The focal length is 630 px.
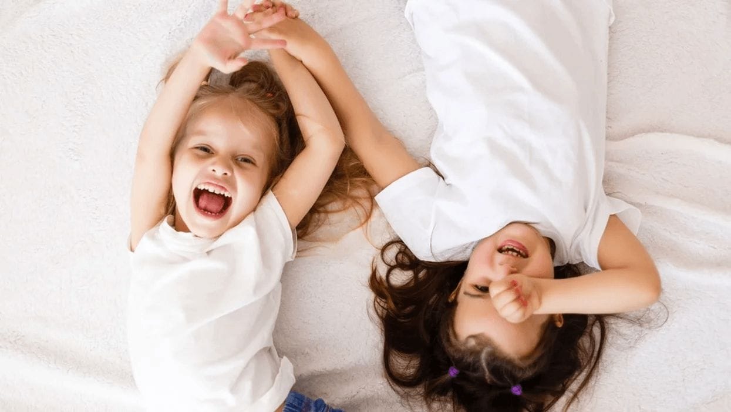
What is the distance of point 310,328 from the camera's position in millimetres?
1274

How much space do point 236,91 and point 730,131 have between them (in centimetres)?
97

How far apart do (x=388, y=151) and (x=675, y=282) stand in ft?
2.01

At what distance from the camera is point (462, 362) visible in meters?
1.08

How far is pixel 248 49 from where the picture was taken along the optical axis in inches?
42.2

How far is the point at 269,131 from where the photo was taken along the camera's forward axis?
1170 millimetres

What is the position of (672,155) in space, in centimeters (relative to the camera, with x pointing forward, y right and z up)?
(125, 61, 10)

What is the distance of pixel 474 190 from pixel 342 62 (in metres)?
0.38

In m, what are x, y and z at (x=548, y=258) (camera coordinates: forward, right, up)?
(1.11, 0.32, -0.09)

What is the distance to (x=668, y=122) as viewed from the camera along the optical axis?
4.14ft

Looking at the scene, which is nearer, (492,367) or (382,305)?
(492,367)

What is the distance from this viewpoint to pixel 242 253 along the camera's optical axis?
113 centimetres

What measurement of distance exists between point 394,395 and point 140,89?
2.62 ft

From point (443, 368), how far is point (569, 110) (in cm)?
52

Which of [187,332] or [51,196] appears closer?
[187,332]

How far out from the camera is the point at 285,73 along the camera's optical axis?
117 centimetres

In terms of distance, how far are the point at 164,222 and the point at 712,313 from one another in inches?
41.5

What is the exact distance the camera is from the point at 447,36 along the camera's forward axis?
1.18 m

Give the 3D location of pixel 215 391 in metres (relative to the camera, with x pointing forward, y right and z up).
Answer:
(1.09, -0.26, -0.32)

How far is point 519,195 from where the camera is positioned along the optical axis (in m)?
1.13
